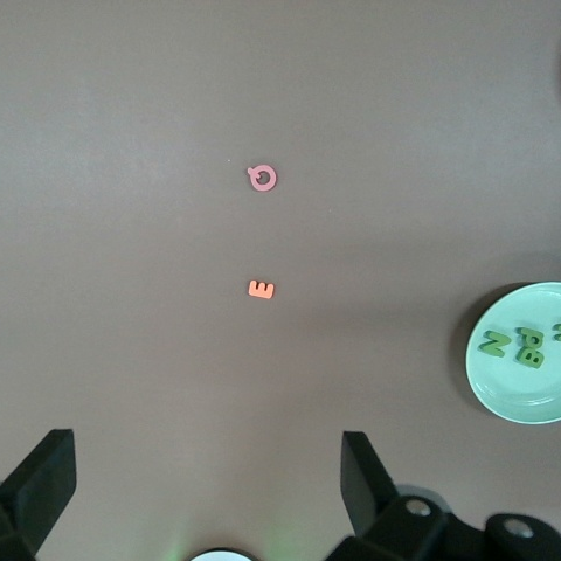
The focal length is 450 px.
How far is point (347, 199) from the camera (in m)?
0.59
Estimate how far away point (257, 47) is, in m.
0.56
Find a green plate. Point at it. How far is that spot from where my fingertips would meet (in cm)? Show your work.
Where the fingertips would meet: pixel (207, 456), depth ~ 16.4 cm
Green plate: pixel (538, 345), depth ~ 60.8 cm
Ahead = object depth - fingertip depth = 60.8 - 16.4 = 44.4 cm
Right of the fingertips ~ 41.9 cm
Down from the fingertips ~ 1.9 cm
Straight-line distance = sqrt(ahead**2 + right**2 + down**2) = sqrt(44.4**2 + 41.9**2 + 1.9**2) = 61.1 cm
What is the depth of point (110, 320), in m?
0.64
